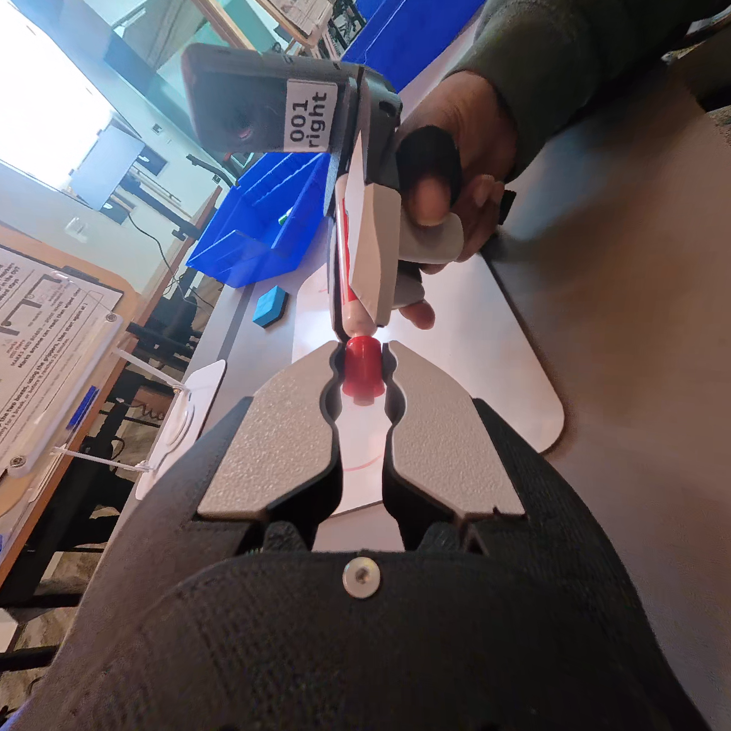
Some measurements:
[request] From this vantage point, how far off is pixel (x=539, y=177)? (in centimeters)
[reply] 24.3
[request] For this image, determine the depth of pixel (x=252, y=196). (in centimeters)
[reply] 66.9
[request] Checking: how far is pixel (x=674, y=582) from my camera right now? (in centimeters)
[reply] 11.4
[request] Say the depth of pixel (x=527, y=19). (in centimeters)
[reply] 16.7
